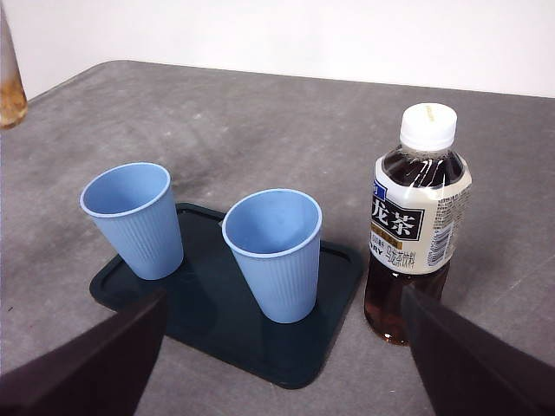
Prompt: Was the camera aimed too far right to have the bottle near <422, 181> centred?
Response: No

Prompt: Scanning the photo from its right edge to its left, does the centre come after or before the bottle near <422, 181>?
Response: After

